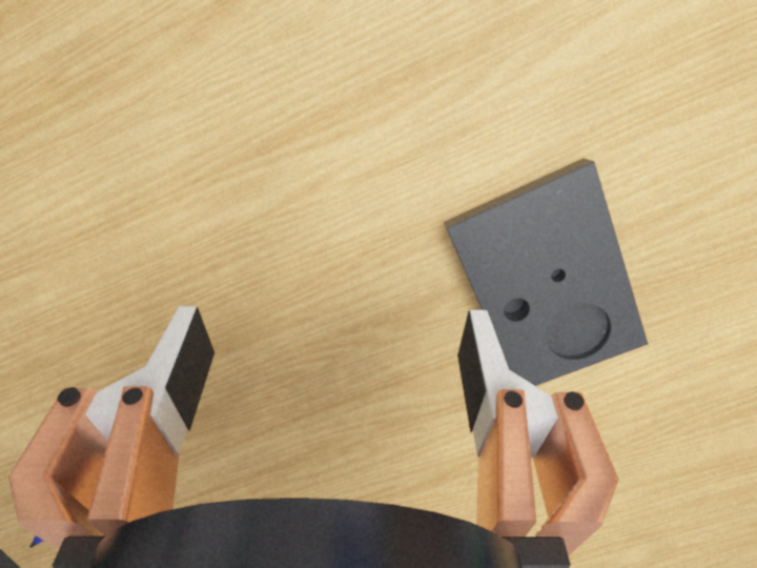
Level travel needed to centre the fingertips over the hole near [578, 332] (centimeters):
10.7
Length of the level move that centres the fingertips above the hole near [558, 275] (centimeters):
9.0
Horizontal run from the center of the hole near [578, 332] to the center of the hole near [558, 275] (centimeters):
3.0
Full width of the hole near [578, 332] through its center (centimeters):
2.9
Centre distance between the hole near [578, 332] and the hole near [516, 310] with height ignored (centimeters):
3.1
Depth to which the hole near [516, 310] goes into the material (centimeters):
1.0
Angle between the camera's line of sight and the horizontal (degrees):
68
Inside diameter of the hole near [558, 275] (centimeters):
0.6
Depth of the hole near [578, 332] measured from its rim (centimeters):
0.4
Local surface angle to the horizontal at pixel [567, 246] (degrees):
0
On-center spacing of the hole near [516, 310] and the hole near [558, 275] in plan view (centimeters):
2.3
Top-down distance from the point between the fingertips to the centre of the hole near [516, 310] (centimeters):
7.6
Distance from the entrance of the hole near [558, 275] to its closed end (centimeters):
0.7
